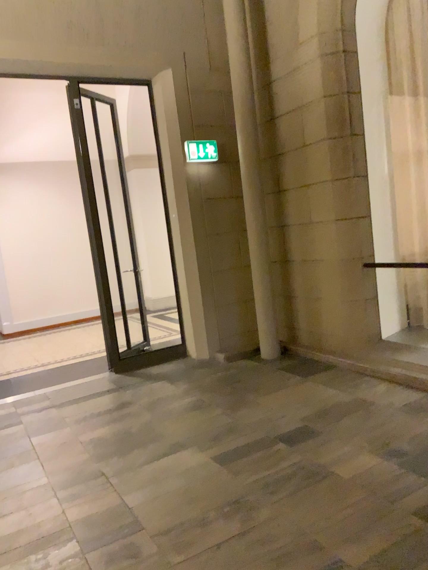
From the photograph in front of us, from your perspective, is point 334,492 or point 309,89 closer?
point 334,492

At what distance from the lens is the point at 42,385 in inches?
187

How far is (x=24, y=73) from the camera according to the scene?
4.31 metres

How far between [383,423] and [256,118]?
3.16 meters

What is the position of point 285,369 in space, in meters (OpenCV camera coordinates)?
(0.71, 0.90, 4.68)

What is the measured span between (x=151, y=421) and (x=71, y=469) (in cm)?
77

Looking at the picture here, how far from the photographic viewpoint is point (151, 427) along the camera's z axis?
3.55 meters

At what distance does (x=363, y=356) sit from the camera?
4.47m

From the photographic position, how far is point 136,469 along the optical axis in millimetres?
2947

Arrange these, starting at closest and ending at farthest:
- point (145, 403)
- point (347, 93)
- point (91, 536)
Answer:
point (91, 536) → point (145, 403) → point (347, 93)

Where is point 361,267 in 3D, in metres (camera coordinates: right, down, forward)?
(1.45, -0.11, 4.64)

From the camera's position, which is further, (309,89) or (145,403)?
(309,89)

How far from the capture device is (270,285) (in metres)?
4.99

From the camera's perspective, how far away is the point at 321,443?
301cm

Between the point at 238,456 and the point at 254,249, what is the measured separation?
7.92 feet

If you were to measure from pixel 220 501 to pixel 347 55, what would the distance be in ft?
13.1

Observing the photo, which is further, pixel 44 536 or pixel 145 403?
pixel 145 403

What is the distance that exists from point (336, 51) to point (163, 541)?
14.0ft

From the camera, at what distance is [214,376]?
15.2 ft

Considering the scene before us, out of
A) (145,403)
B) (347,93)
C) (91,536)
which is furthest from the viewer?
(347,93)

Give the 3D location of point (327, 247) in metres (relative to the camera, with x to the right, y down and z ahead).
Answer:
(1.16, -0.32, 4.82)

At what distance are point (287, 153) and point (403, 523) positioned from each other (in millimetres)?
3638

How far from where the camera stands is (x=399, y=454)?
2760 mm
